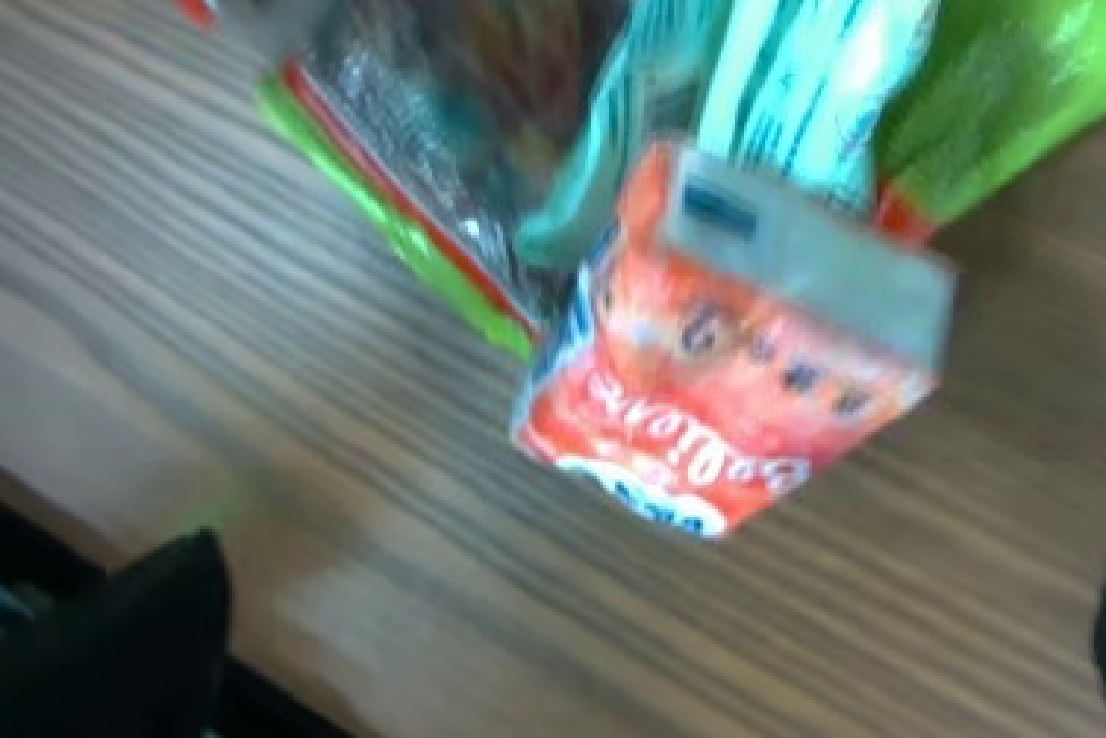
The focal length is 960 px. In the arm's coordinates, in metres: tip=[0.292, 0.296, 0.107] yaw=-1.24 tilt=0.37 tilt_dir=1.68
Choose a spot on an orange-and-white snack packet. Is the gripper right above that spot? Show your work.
Orange-and-white snack packet: at (745, 345)
Going straight down, the gripper lands at: (778, 376)
Offset right in the picture: about -0.005 m
Offset up in the picture: about 0.005 m
Picture right, in the arm's axes = (cos(yaw), sin(yaw)) = (cos(-1.24), sin(-1.24)) = (0.325, -0.946)
Picture up, in the arm's axes = (-sin(yaw), cos(yaw)) = (0.946, 0.325)
Move = offset right * picture right + offset up * picture up = -0.005 * (0.325, -0.946) + 0.005 * (0.946, 0.325) = (0.003, 0.006) m
New position = tip + move = (0.292, 0.296) + (0.003, 0.006) = (0.295, 0.302) m
Distance to move = sqrt(0.003^2 + 0.006^2) = 0.007 m
Lined up (within 0.02 m)? 0.007 < 0.02, so yes
